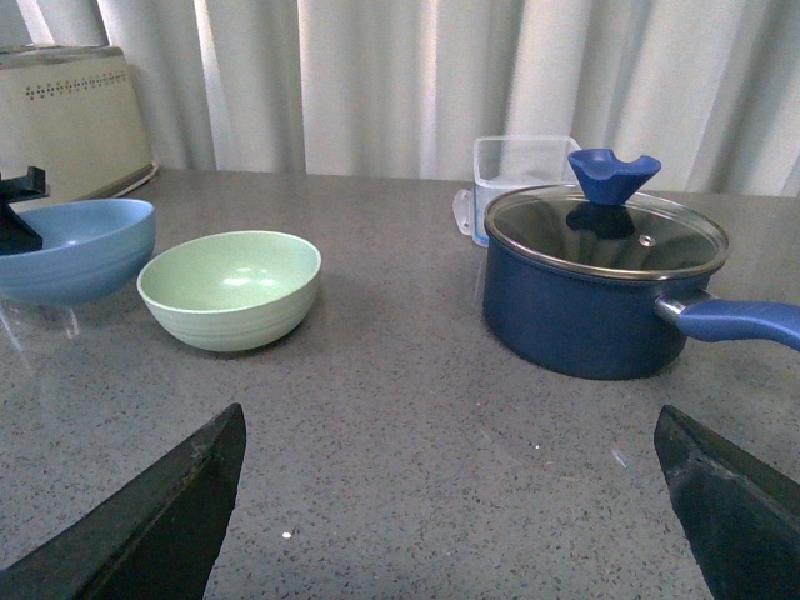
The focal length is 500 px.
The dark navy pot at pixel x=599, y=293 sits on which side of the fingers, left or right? right
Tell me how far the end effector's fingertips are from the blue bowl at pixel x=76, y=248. 34.8 cm
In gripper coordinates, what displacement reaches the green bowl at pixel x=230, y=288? left 15.9 cm; down 13.7 cm; forward 31.2 cm
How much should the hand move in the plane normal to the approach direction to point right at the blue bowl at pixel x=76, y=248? left 23.7 cm; down 6.9 cm
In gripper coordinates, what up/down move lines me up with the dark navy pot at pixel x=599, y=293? down 8.1 cm
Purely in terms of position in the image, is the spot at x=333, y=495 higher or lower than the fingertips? lower
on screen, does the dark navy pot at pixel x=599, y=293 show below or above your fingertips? above
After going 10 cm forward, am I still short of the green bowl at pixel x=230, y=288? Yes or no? yes
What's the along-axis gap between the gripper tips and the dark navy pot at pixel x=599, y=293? 20.2 cm
